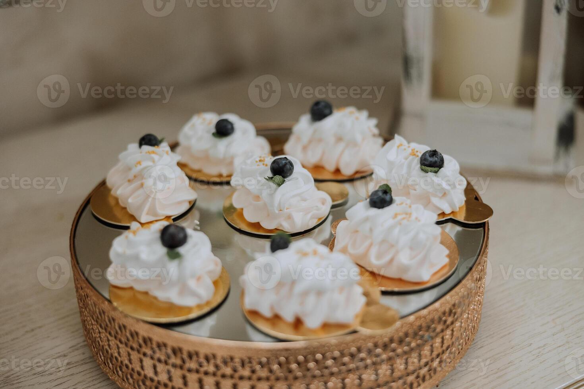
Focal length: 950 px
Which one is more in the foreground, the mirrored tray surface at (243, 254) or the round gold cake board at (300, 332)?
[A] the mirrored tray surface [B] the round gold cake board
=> B
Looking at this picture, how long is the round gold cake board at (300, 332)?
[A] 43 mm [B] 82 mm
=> B
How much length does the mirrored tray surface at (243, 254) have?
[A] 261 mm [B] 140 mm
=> A
